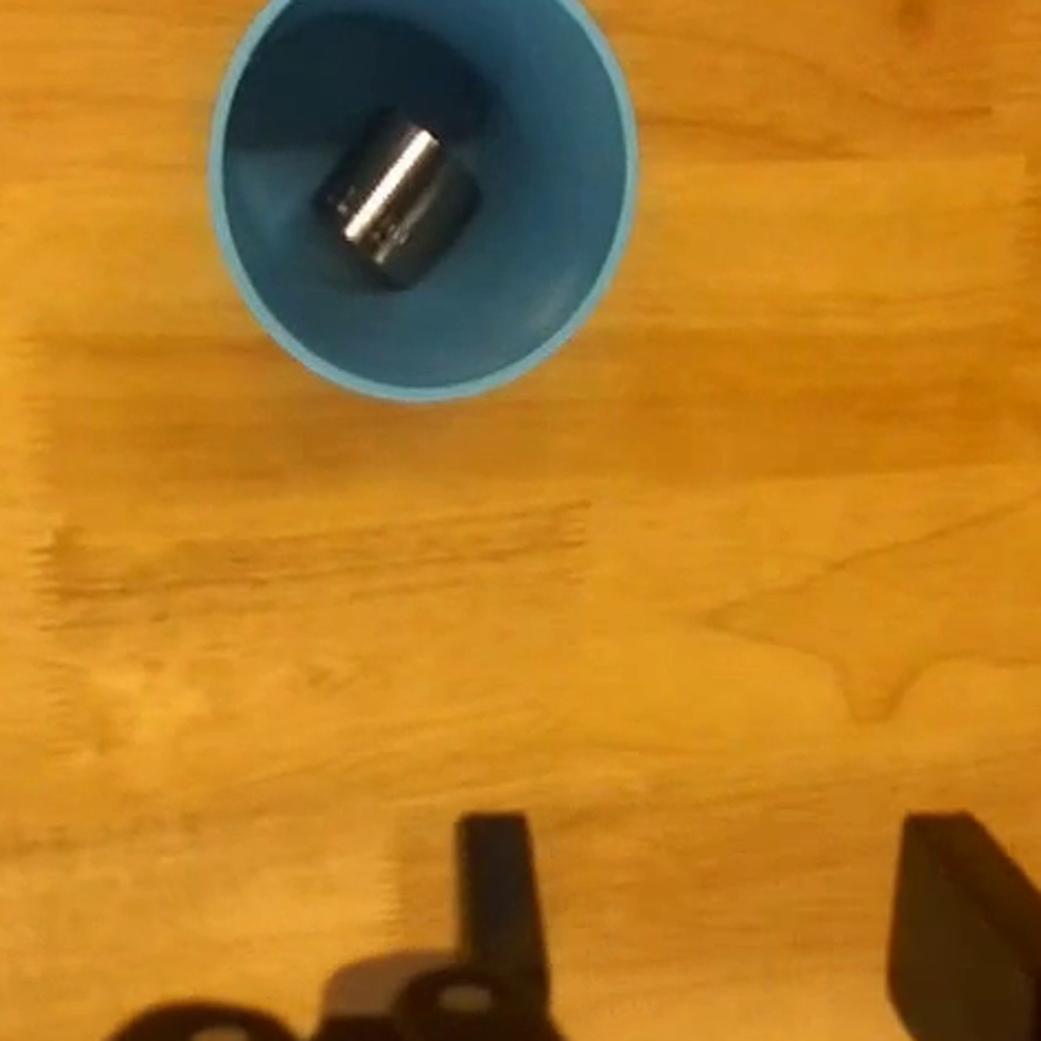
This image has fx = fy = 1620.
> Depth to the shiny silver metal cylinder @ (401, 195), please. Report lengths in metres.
roughly 0.355 m
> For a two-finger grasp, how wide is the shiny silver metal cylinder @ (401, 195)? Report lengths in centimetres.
roughly 2.9 cm
